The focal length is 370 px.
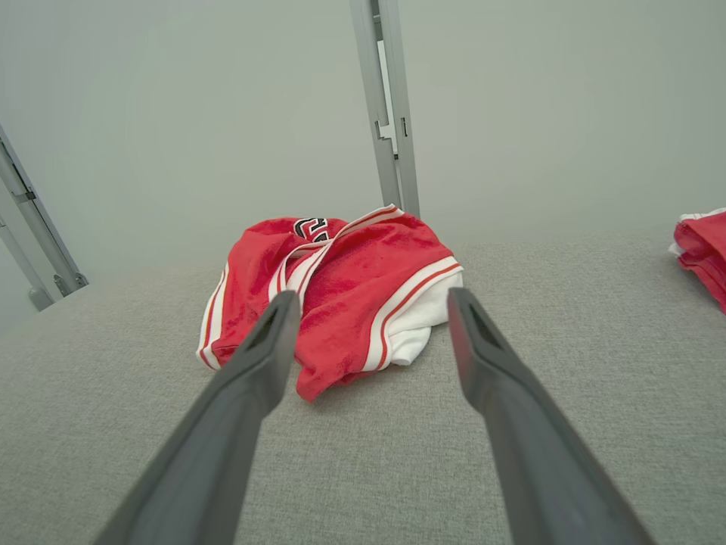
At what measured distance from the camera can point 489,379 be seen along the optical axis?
0.267 feet

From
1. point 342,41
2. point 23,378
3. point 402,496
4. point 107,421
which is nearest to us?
point 402,496

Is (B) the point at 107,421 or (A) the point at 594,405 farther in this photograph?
(B) the point at 107,421

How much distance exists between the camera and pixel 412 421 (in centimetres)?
24.9

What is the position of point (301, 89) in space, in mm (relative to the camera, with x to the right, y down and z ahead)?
(-122, -366, 744)

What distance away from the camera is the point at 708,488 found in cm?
18.3

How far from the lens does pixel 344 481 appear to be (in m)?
0.225

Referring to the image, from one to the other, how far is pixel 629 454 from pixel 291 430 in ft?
0.676

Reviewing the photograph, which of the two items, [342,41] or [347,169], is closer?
[342,41]

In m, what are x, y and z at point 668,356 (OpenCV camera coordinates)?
(0.213, 0.058, 0.257)

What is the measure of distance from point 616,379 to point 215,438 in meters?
0.272

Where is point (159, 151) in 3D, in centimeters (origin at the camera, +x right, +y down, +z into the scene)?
(-48.1, -28.7, 87.7)

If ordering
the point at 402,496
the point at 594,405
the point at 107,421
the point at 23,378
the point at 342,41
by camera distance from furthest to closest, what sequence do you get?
the point at 342,41 > the point at 23,378 > the point at 107,421 > the point at 594,405 > the point at 402,496

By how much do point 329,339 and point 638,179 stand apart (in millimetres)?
695

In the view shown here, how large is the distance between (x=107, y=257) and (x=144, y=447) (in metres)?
1.009

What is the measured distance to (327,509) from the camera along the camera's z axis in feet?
0.701

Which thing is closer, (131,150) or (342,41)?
(342,41)

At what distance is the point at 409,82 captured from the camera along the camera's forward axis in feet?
2.256

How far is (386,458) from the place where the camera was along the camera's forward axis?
0.232m

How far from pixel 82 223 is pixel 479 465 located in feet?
3.983

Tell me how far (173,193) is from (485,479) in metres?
0.946

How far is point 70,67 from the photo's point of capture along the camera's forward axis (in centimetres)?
82.4

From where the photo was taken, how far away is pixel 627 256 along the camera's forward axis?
0.385 m
